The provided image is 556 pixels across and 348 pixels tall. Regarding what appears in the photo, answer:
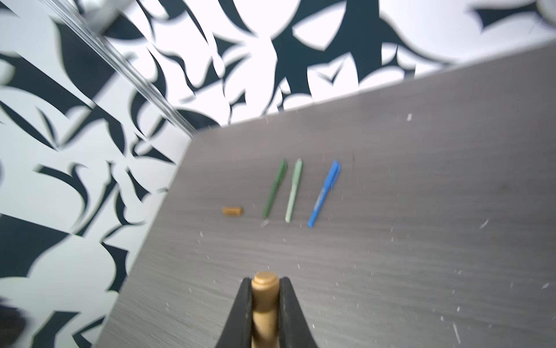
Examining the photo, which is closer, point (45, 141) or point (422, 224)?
point (422, 224)

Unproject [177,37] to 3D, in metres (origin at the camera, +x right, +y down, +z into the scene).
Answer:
(-0.238, -0.353, 0.530)

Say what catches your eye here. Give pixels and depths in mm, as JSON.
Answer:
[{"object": "dark green pen", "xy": [275, 188], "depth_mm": 457}, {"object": "pale green pen", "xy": [293, 190], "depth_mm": 425}]

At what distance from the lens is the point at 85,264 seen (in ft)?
1.80

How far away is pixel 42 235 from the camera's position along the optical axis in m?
0.48

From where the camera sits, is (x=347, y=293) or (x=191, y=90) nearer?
(x=347, y=293)

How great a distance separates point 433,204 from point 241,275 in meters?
0.36

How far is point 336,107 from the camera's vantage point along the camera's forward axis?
19.65 inches

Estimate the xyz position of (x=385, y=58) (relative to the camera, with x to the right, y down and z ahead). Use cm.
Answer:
(27.6, -25.2, 44.7)

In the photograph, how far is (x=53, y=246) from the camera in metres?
0.50

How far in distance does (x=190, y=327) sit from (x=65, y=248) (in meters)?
0.41

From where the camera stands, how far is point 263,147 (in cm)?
55.8

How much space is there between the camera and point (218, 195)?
0.55 m

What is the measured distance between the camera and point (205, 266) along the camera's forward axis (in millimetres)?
452

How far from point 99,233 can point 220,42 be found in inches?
24.39

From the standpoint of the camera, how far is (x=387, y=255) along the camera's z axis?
297 millimetres

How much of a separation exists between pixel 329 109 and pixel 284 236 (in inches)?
12.82

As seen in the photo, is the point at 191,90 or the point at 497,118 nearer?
the point at 497,118
